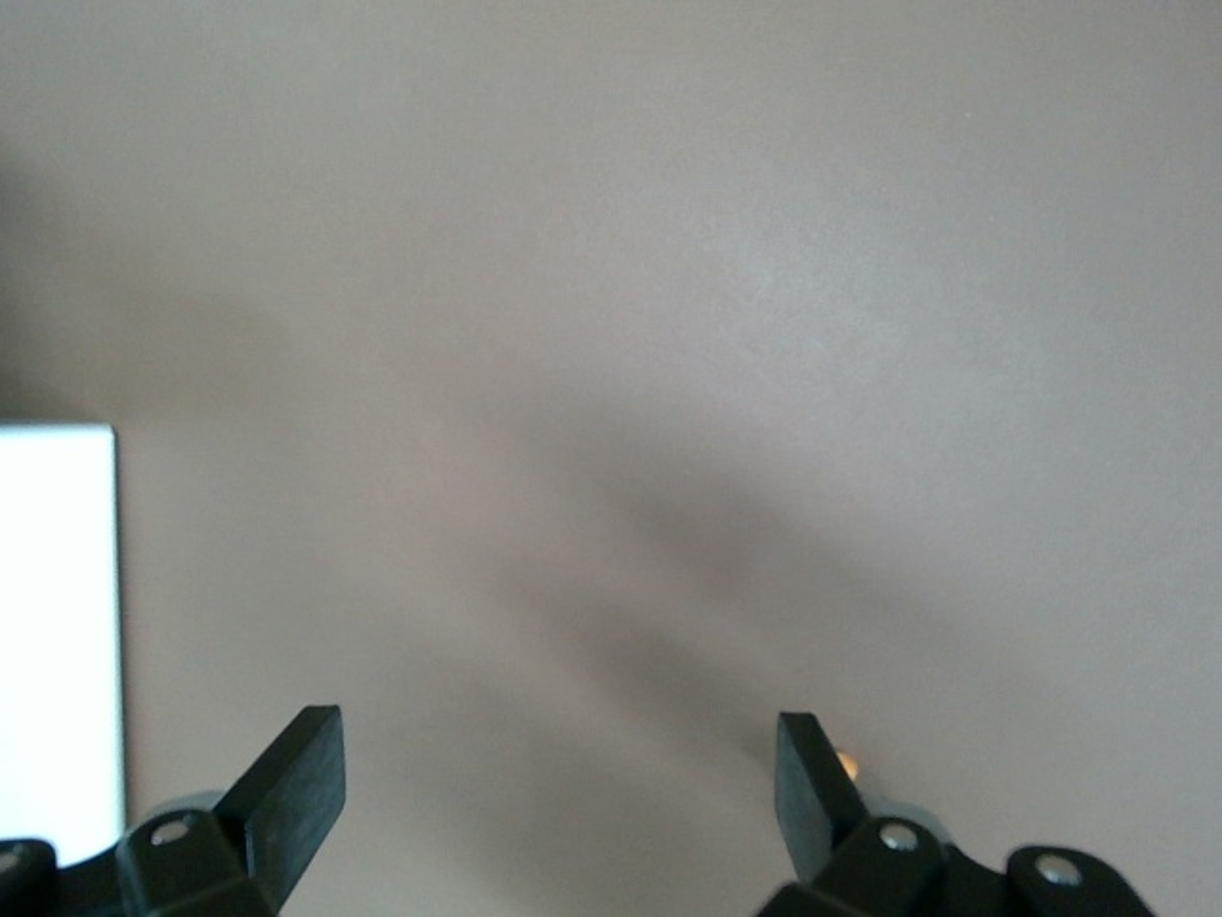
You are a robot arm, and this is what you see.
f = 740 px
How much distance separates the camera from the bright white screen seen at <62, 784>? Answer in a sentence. The range from the camera to the bright white screen seen at <62, 784> is 470 mm.
